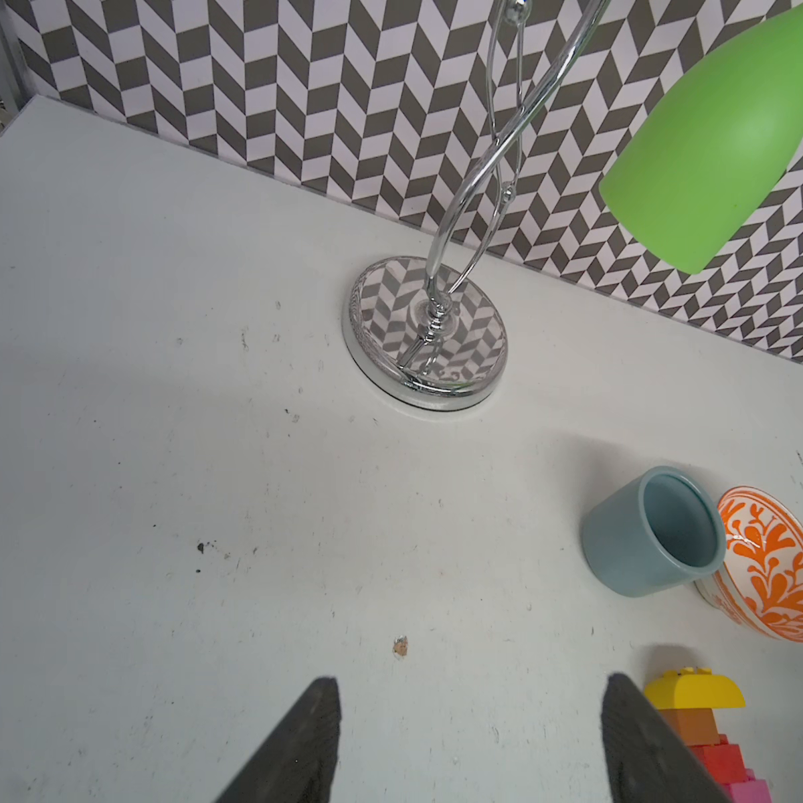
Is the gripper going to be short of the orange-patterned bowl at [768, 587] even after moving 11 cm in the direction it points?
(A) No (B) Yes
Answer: (B) Yes
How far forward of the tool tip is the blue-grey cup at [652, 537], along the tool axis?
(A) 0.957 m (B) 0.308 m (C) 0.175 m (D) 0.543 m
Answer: (C) 0.175 m
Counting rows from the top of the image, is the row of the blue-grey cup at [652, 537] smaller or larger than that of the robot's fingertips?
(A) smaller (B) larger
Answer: (A) smaller
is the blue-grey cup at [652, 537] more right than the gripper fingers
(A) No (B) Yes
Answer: (B) Yes
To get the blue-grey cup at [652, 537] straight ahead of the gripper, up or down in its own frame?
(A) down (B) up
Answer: (A) down
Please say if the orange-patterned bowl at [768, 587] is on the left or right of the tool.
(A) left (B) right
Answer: (B) right
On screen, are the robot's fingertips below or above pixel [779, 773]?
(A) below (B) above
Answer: (B) above
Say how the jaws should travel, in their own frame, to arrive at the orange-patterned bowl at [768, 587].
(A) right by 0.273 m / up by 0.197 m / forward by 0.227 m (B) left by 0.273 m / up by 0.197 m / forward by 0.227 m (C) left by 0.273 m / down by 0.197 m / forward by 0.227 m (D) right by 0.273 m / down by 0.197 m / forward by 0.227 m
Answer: (D) right by 0.273 m / down by 0.197 m / forward by 0.227 m
